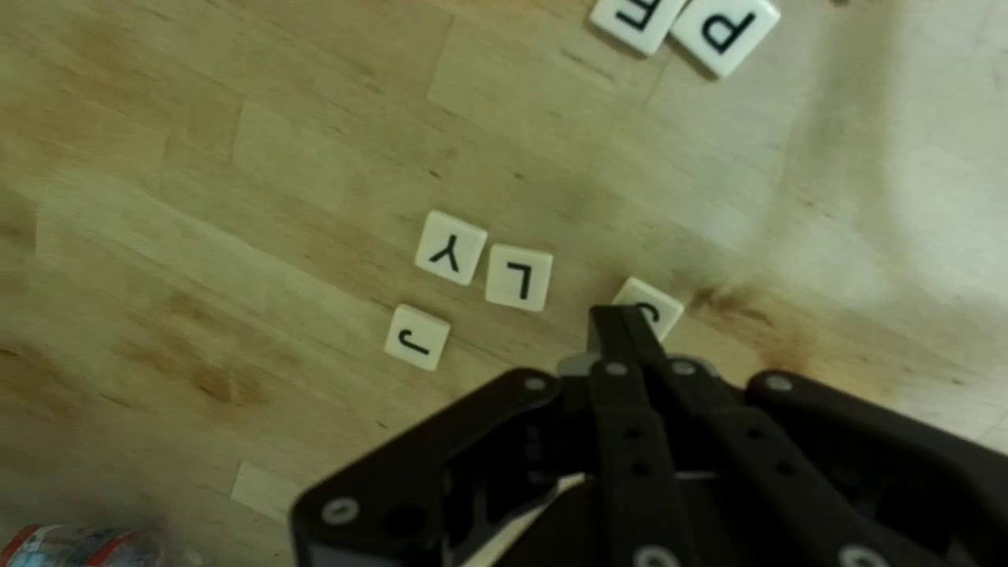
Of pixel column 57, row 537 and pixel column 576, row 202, pixel column 57, row 537 is higher.
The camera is 16.4cm above the table.
